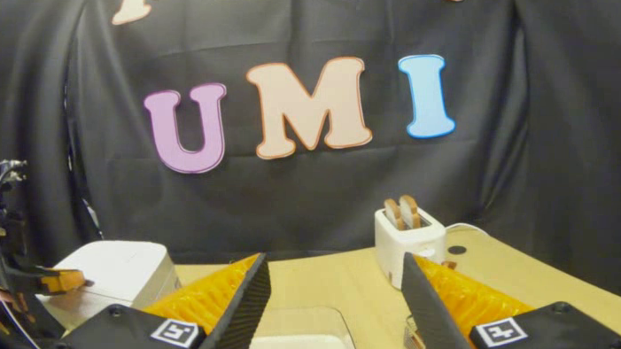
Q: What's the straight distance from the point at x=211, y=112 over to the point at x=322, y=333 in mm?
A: 736 millimeters
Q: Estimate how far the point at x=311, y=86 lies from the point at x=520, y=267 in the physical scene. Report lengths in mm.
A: 839 millimeters
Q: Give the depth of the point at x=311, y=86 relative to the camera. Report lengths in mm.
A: 827 millimeters
